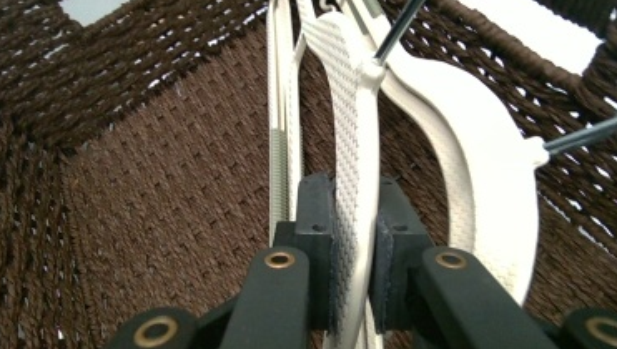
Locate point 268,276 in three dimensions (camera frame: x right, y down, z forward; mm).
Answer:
(-7, 19, 66)

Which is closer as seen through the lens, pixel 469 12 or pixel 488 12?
pixel 469 12

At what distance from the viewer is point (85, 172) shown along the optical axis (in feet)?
0.91

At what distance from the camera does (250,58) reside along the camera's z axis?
28.3 centimetres

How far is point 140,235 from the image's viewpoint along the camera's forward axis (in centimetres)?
24.2

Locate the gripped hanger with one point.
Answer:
[353, 150]

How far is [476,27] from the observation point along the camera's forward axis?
168mm

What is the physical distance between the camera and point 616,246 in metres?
0.17

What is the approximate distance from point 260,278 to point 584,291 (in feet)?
0.58

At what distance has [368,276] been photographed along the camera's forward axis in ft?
0.28

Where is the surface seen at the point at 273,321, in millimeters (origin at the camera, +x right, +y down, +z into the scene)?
(-5, 23, 56)

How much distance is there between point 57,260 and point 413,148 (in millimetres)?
231

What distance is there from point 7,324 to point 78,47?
0.573 ft

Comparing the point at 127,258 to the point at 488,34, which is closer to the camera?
the point at 488,34

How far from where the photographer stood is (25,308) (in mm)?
181

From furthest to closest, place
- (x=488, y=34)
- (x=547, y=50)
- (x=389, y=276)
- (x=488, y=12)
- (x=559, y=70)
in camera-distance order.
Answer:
(x=488, y=12) → (x=547, y=50) → (x=488, y=34) → (x=559, y=70) → (x=389, y=276)

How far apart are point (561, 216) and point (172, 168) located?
0.790 ft

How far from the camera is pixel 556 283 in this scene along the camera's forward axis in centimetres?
17.3
